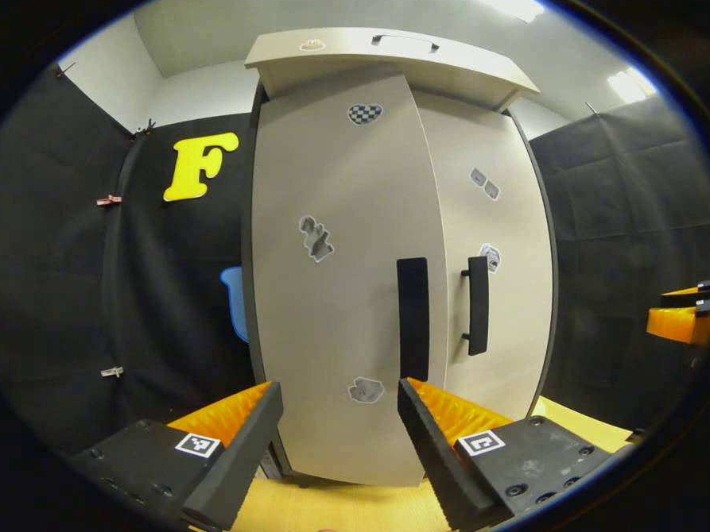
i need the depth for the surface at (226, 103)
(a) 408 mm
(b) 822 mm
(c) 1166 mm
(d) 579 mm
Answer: b
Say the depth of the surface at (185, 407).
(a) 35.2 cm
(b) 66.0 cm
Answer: b
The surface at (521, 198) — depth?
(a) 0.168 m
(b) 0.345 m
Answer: b
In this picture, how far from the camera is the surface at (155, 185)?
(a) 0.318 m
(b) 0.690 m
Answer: b
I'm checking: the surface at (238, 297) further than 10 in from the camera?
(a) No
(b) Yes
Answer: b
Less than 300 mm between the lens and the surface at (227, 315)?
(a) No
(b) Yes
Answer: a
